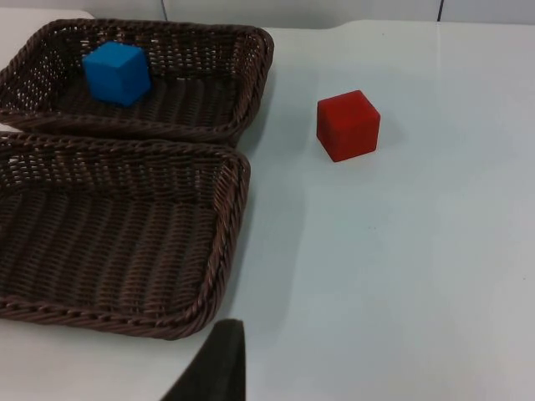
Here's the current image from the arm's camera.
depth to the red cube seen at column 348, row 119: 20.2 inches
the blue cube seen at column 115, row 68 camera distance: 21.9 inches
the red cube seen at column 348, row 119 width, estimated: 2.8 inches
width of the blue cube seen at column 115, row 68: 2.7 inches
